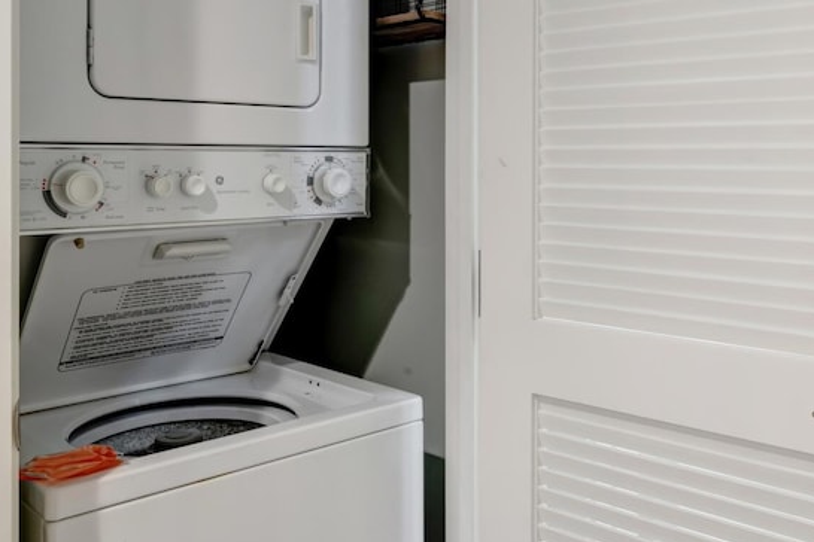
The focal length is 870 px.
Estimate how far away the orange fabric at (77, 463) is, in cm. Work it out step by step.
Opposite edges: (19, 477), (118, 454)
True size ~ 15.1 cm
Size in the image = sqrt((118 - 19)**2 + (477 - 454)**2) = 102 px
Distance from the camera = focal length * true size / size in the image = 870 * 15.1 / 102 = 128.8 cm
